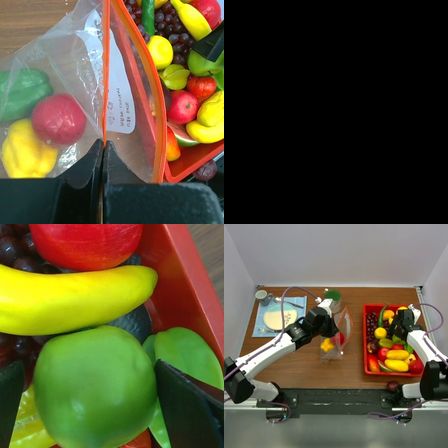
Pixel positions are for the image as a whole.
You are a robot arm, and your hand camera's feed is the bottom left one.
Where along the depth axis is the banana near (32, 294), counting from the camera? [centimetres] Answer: 12.1 centimeters
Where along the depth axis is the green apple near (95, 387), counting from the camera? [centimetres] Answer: 11.5 centimeters
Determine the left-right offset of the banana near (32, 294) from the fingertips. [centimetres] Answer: left 2.8 centimeters
